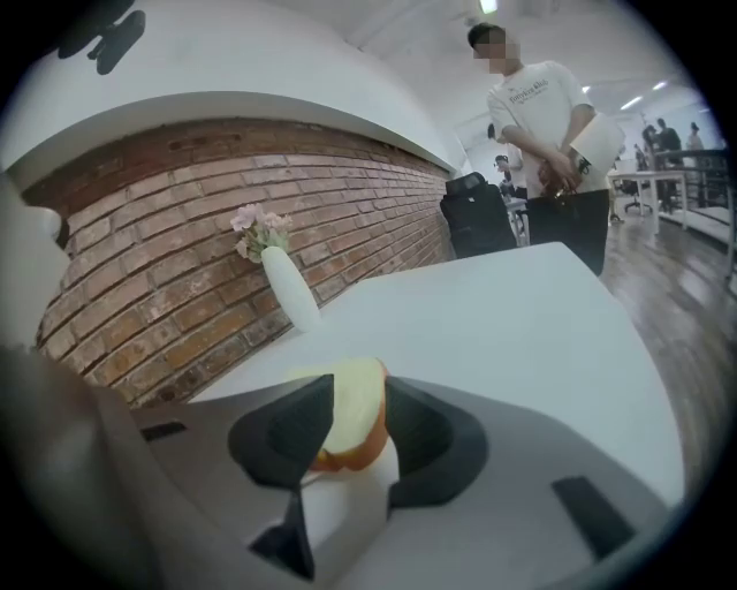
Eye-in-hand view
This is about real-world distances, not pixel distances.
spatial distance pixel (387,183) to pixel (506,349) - 98 cm
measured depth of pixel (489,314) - 19 cm
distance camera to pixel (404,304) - 31 cm
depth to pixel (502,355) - 13 cm
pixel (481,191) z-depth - 109 cm
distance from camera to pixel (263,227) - 33 cm
